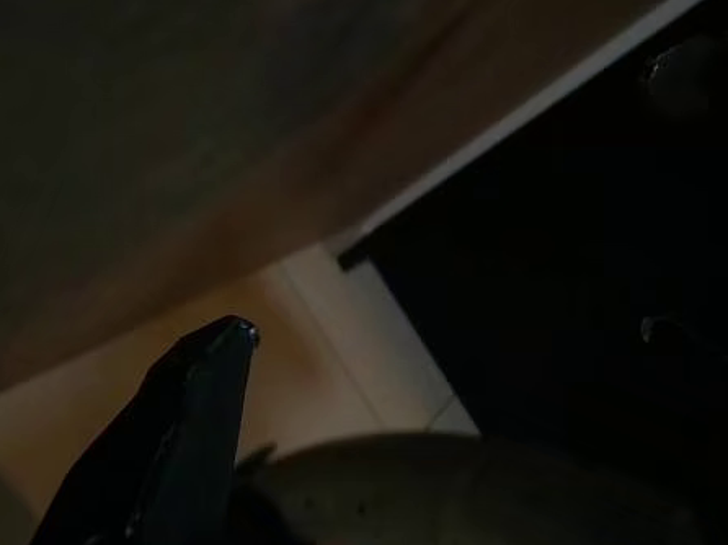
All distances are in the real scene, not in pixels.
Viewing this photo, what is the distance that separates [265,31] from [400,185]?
2.631 ft

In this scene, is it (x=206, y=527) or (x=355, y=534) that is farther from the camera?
(x=355, y=534)

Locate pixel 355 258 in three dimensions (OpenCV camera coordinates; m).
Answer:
(-0.016, -0.029, 1.206)

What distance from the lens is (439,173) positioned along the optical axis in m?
1.09

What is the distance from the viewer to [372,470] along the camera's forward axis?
15.75 inches

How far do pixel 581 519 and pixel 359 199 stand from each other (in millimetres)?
712

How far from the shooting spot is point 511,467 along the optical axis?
32.3 centimetres

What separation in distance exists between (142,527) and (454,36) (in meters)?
0.40

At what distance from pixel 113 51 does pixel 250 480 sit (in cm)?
36.7

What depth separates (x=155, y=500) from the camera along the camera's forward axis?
0.07 metres

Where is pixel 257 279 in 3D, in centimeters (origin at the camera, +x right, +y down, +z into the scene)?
(-16.7, 0.9, 104.4)

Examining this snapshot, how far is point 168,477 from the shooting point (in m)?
0.08

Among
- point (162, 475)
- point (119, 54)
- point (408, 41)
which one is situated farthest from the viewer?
point (408, 41)

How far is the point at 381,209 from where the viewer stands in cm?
116.4

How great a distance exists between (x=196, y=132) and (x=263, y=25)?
0.283 feet

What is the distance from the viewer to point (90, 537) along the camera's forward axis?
71 millimetres

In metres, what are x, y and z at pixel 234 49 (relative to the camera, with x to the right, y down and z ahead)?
(-0.051, -0.088, 0.256)

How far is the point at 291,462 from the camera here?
0.47 meters

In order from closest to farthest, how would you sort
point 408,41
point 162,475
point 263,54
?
point 162,475 → point 263,54 → point 408,41

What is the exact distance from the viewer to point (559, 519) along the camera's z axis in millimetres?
282

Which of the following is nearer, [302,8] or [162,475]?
[162,475]

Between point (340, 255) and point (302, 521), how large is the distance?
792 millimetres

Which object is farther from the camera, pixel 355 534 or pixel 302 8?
pixel 355 534
